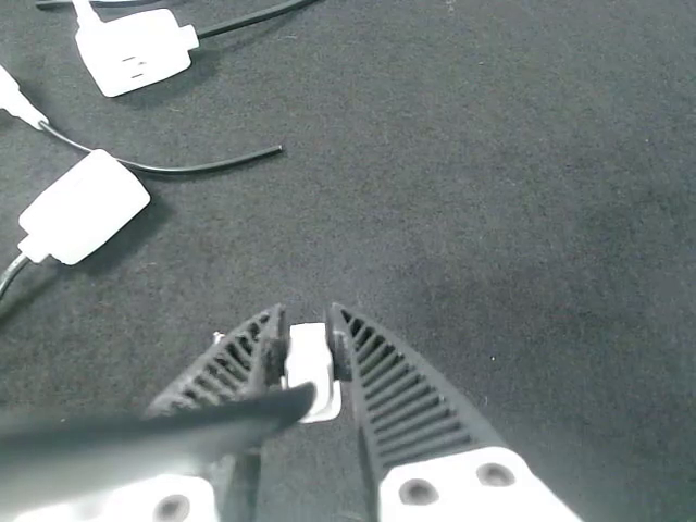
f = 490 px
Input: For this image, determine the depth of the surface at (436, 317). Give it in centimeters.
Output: around 20.6 centimeters
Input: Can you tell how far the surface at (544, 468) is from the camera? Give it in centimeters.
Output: around 18.3 centimeters
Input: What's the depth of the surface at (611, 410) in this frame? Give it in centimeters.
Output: around 18.8 centimeters
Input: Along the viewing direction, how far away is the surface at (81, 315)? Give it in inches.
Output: around 8.6 inches
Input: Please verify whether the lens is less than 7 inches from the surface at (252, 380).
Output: yes
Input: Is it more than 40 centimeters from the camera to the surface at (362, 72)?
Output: no
